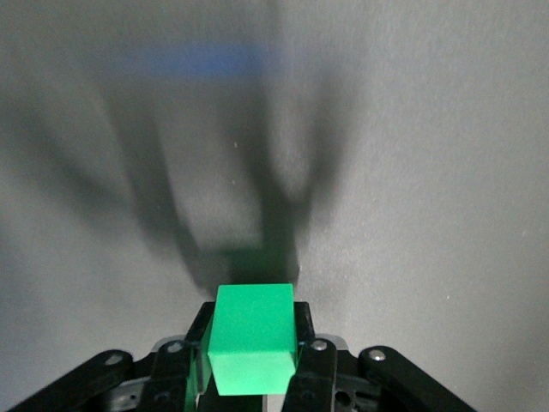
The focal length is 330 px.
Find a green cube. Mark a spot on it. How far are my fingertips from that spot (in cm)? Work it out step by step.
Where the fingertips would meet: pixel (256, 335), depth ≈ 16.4 cm
Green cube: pixel (253, 340), depth ≈ 12.8 cm
Forward = object depth - fingertip depth = 12.8 - 16.4 = -3.6 cm
Right of the fingertips ≈ 0.1 cm
Down from the fingertips ≈ -1.2 cm
Straight-line distance = √(forward² + right² + down²) = √((-3.6)² + 0.1² + (-1.2)²) = 3.8 cm
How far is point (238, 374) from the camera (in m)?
0.131
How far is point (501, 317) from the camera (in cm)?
18.4
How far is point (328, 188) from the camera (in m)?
0.137
